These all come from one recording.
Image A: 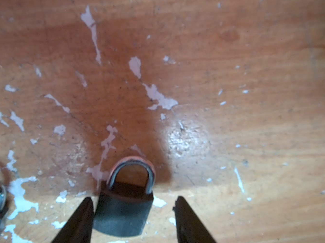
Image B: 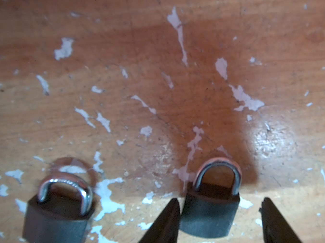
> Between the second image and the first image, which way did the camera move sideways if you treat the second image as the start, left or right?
right
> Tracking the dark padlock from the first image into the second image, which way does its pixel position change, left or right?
right
